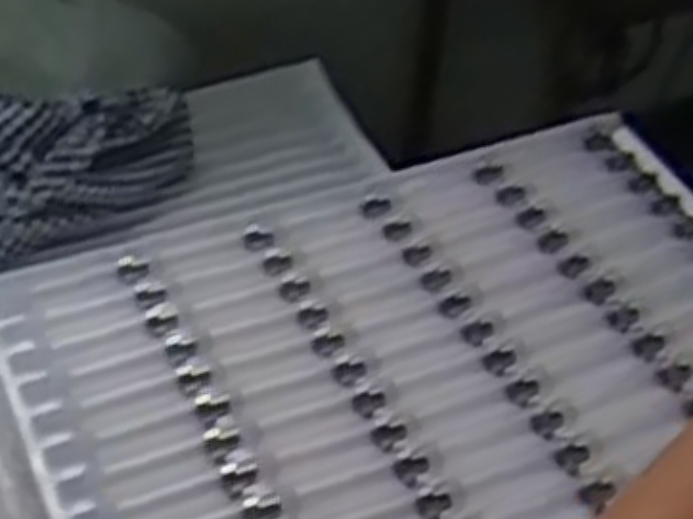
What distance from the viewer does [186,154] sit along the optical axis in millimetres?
1158

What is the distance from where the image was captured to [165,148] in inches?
44.87

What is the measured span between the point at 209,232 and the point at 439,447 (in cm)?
24.0

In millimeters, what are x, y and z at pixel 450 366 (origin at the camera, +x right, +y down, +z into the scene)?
(60, 62, 812)

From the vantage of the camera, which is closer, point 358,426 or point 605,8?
point 358,426

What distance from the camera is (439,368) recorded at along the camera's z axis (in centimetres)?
81.1

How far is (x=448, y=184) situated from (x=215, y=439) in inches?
10.59

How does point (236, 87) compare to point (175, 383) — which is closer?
point (175, 383)

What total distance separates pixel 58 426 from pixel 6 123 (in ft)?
1.088

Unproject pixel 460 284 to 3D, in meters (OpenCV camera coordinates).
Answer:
(0.070, 0.015, 0.866)

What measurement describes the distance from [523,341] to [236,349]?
0.167m

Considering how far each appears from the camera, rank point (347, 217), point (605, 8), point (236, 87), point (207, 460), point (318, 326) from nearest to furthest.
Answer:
point (207, 460), point (318, 326), point (347, 217), point (605, 8), point (236, 87)

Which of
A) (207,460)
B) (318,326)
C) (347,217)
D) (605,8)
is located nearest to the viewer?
(207,460)

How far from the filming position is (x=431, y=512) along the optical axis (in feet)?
2.404

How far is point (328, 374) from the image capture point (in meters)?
0.810

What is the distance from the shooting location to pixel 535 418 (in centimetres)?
78.1

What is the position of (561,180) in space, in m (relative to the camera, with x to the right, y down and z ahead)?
(0.142, -0.052, 0.936)

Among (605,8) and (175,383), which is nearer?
(175,383)

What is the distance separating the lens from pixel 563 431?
30.45 inches

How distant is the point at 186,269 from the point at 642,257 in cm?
28.4

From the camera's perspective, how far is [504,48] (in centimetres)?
119.7

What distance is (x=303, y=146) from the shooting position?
121.0 cm

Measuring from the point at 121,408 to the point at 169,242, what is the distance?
0.152 m
